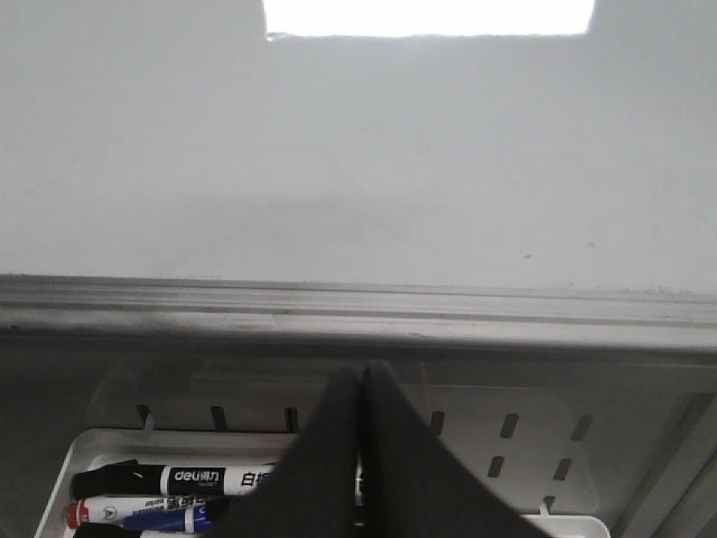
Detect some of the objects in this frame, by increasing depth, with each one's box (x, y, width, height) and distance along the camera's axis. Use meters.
black whiteboard marker: [71, 464, 202, 36], 0.292 m
white plastic tray: [35, 429, 574, 109], 0.307 m

